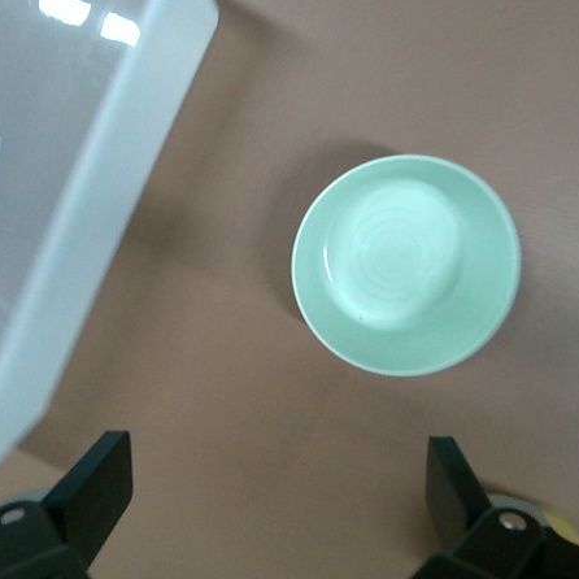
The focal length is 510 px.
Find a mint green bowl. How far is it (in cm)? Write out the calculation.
Position in the image: (406, 266)
Opposite edges: (292, 265), (519, 265)
Size in the image = 519 − 292 = 227 px
True size ≈ 12.9 cm
Distance from the camera = focal length × true size ÷ size in the image = 510 × 12.9 ÷ 227 = 29.0 cm
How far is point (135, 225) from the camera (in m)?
0.314
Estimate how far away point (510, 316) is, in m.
0.315
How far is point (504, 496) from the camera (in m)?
0.340
